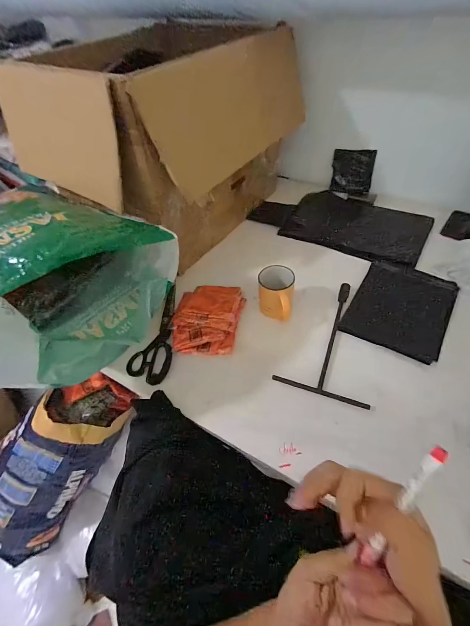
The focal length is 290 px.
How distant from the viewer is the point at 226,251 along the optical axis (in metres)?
0.82

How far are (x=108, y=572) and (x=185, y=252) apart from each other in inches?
25.68

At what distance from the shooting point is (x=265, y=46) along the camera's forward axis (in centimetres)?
65.3

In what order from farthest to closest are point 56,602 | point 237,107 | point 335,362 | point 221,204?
point 56,602 > point 221,204 > point 237,107 > point 335,362

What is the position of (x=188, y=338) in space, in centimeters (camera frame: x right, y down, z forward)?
(-10.1, 5.5, 62.3)

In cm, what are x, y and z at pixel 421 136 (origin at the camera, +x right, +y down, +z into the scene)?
(54.4, -51.7, 84.2)

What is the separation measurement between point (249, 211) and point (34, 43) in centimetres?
108.6

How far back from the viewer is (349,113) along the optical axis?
0.94m

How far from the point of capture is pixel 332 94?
93.6 cm

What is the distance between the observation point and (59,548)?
3.378 feet

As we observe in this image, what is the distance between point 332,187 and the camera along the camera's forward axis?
100.2 cm

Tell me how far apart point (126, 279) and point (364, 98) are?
0.91m

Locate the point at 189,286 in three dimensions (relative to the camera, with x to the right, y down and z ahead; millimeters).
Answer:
(-117, -67, 749)

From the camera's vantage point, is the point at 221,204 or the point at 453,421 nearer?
the point at 453,421

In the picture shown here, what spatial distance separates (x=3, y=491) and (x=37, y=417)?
0.32m

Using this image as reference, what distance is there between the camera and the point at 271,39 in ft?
2.18

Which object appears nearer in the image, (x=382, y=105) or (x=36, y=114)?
(x=36, y=114)

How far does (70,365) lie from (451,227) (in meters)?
1.00

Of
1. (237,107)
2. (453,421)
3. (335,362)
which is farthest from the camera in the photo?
(237,107)

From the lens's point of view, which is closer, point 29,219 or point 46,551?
point 29,219

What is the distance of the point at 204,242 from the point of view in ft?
2.67

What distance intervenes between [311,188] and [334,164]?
0.13 meters

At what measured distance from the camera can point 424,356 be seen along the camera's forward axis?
53.7cm
